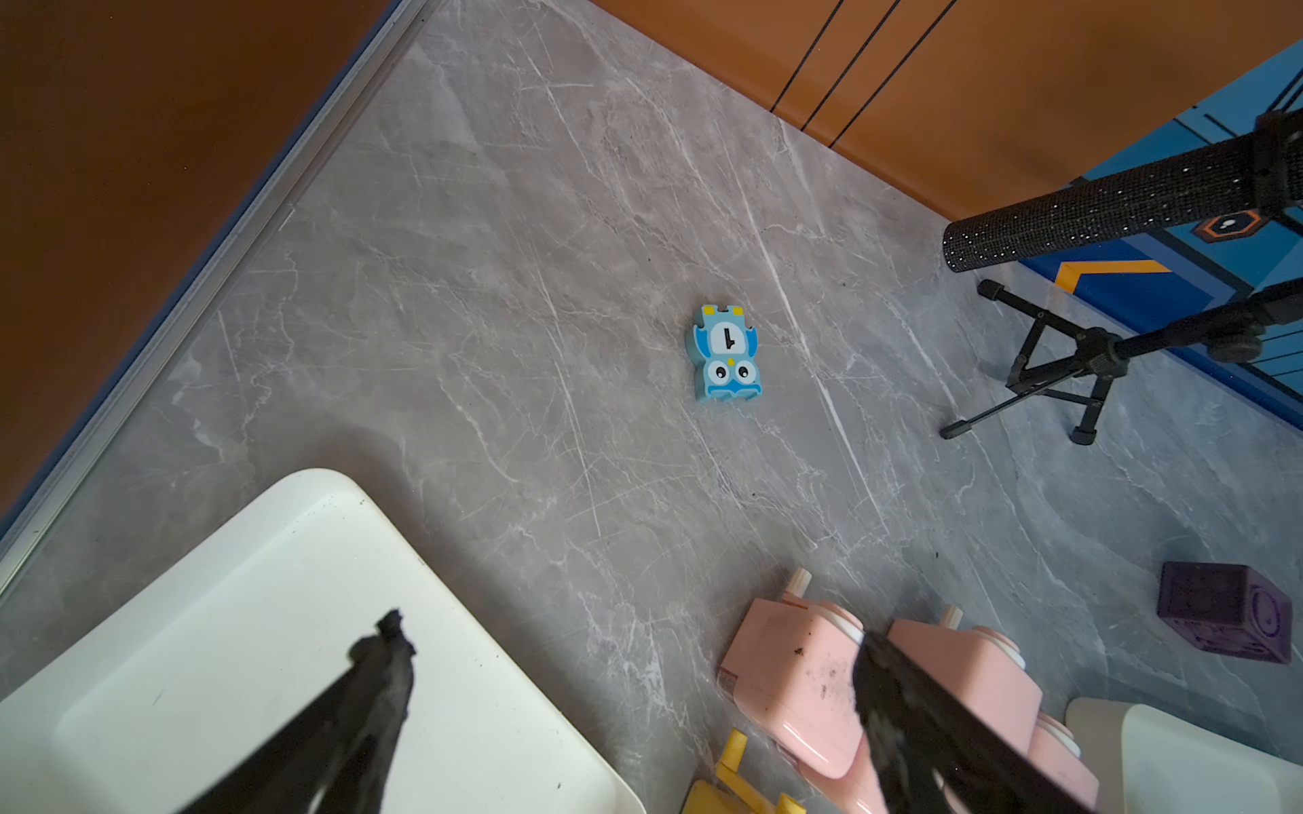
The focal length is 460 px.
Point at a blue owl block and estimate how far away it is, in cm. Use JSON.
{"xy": [721, 343], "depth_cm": 34.9}
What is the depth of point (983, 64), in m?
0.39
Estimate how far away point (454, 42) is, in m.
0.37
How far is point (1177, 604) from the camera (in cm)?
41.9
